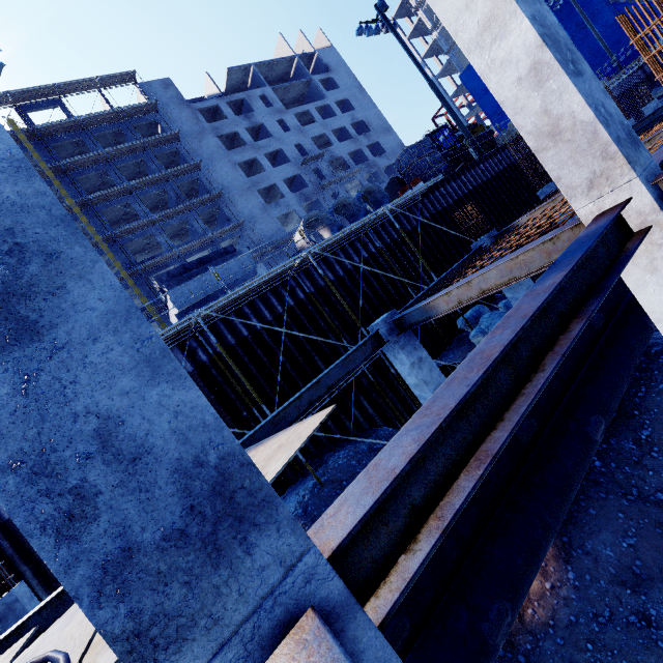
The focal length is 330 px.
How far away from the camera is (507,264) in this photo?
5074 millimetres

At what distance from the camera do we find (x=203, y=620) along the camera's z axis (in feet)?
3.48

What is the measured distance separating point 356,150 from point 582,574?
2160 inches

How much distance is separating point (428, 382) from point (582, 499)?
3376 mm

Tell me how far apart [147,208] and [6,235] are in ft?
131

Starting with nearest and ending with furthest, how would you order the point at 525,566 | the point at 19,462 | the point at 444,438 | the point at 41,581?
1. the point at 19,462
2. the point at 444,438
3. the point at 525,566
4. the point at 41,581

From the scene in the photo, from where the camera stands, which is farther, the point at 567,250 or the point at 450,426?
the point at 567,250

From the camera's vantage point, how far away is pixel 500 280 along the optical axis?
5.29 metres

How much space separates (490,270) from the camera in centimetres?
533

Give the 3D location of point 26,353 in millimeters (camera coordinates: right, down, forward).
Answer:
(-977, 71, 1062)

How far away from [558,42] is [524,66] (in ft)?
1.21

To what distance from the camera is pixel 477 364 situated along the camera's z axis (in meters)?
2.15

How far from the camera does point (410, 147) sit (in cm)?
1809

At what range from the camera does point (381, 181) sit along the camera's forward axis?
50031mm

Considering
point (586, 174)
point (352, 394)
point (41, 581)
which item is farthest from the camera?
point (41, 581)

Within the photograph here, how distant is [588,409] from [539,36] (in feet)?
16.7

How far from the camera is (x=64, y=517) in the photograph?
100 centimetres

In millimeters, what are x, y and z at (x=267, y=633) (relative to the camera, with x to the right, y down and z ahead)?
(-215, 1017, 1116)

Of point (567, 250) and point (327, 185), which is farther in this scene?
point (327, 185)

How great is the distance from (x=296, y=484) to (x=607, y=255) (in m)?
9.53

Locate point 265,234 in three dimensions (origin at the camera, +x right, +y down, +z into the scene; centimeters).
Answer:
(-776, -1142, 3909)

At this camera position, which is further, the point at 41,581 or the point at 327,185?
the point at 327,185

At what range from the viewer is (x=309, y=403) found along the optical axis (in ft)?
22.4
